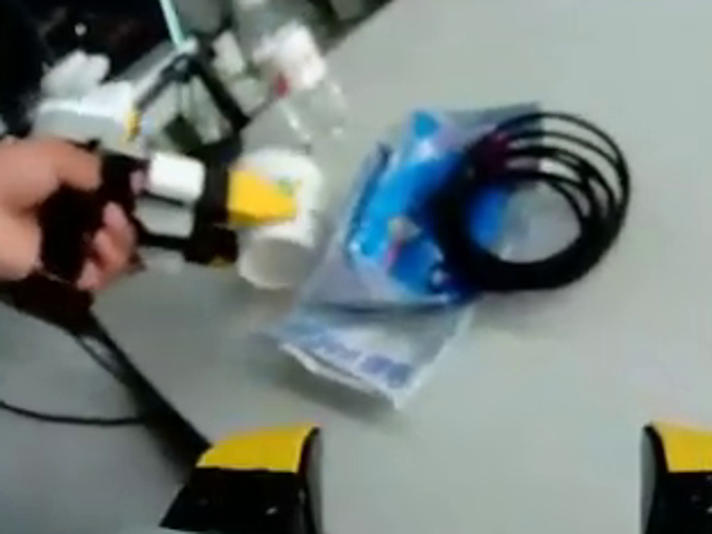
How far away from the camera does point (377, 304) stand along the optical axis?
254 mm

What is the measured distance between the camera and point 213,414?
29.3cm

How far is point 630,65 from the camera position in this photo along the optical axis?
30.7cm

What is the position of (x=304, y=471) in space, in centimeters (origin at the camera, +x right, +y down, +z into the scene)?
(-1.2, 4.1, 9.1)

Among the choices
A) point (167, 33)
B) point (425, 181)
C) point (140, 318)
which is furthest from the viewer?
point (167, 33)

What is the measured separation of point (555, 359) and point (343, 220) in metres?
0.170

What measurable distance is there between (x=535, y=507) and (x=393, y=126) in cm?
34.6

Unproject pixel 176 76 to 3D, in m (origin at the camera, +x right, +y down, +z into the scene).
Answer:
(-0.250, -0.240, 0.580)

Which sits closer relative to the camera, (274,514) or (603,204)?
(274,514)

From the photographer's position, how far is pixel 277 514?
78mm

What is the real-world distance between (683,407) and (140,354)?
399 millimetres

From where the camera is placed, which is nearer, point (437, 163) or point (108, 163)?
point (108, 163)

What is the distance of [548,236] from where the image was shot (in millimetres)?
238

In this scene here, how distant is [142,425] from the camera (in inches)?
13.83

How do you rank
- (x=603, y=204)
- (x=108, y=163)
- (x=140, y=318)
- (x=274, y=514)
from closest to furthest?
(x=274, y=514) → (x=603, y=204) → (x=108, y=163) → (x=140, y=318)

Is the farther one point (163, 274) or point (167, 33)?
point (167, 33)

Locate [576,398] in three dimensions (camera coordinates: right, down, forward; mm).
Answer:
(87, 56, 178)

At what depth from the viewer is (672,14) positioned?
1.065 ft

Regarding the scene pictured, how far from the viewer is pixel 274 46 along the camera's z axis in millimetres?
406

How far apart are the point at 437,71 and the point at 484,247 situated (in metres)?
0.289

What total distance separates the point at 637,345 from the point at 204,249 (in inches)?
10.79

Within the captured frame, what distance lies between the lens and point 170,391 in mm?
335

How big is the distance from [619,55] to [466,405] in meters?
0.306
